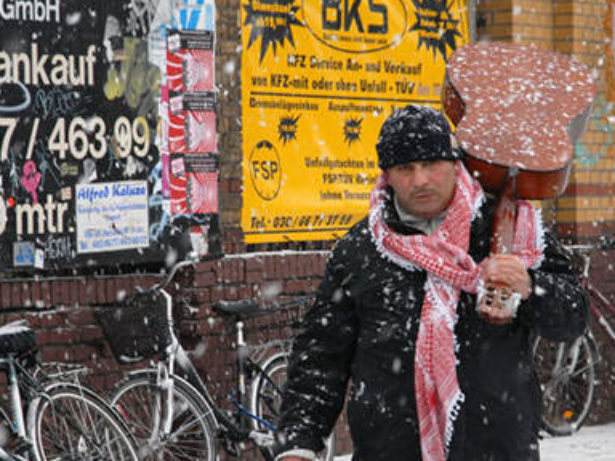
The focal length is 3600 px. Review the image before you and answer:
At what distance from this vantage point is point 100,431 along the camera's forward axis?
1817 cm

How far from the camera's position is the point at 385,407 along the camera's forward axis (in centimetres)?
931

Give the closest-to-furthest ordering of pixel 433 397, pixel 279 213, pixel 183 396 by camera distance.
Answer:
pixel 433 397 → pixel 183 396 → pixel 279 213

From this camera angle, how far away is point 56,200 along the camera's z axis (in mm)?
20339

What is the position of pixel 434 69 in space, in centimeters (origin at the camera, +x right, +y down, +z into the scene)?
(92, -117, 2610)

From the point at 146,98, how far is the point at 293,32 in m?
2.26

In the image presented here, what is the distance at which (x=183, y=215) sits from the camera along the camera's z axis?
2190cm

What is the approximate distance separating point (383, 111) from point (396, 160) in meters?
15.7

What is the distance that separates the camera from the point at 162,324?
64.9 ft

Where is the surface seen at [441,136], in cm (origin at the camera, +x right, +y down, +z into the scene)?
(35, -25, 943)

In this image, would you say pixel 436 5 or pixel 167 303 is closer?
pixel 167 303

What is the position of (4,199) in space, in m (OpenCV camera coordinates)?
(-1.66, -0.17, 19.72)

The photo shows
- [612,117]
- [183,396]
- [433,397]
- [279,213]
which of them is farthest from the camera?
[612,117]

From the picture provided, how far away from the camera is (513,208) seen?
945 cm

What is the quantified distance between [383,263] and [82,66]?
37.2 ft

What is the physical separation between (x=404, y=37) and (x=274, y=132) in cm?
257

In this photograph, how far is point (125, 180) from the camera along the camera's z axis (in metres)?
21.2

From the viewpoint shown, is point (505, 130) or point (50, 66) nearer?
point (505, 130)

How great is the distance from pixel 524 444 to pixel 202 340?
12.6 metres

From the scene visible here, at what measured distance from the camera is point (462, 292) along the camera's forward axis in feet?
30.5

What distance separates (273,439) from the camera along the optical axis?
799 inches

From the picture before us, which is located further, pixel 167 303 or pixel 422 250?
pixel 167 303

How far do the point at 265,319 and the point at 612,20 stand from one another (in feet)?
21.6
